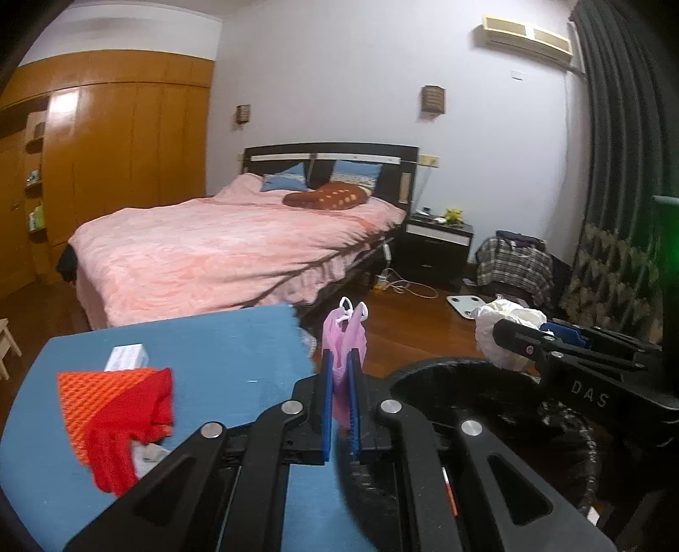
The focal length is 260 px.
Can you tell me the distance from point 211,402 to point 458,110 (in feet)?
7.592

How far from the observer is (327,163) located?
2135 mm

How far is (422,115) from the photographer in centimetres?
170.4

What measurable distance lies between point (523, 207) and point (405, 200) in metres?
0.999

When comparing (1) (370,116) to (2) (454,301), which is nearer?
(2) (454,301)

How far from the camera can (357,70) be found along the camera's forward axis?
68.48 inches

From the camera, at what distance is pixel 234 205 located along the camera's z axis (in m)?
1.605

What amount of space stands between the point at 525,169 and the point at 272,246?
1.961m

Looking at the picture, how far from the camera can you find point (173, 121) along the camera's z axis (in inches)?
86.90

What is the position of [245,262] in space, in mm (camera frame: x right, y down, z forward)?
(-285, -82, 755)

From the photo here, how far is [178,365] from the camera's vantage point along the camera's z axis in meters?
0.329

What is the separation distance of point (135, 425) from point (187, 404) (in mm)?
94

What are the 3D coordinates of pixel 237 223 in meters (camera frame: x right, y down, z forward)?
(-0.456, -0.291, 1.071)

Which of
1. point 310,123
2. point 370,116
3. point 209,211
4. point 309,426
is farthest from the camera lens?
point 310,123

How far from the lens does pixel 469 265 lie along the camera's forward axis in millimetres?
1898

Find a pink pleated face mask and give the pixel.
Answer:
(345, 340)

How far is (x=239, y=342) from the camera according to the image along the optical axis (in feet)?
1.304

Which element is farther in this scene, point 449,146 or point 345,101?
point 345,101
